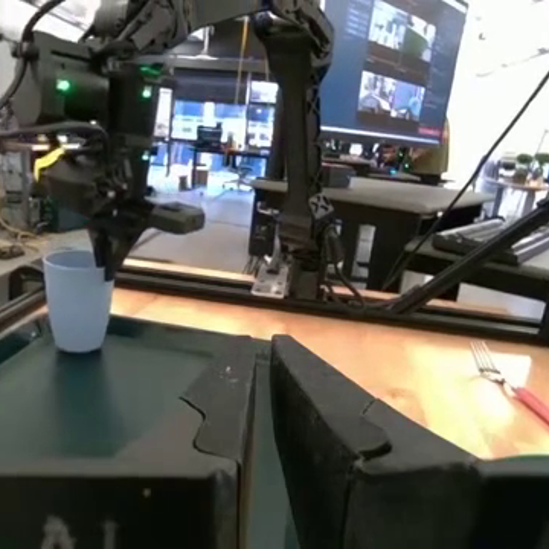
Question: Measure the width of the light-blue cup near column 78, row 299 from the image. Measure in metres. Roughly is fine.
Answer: 0.07 metres.

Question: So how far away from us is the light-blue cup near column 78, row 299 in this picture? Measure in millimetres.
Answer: 521 millimetres.

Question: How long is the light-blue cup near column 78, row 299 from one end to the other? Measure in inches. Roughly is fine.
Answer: 5 inches.

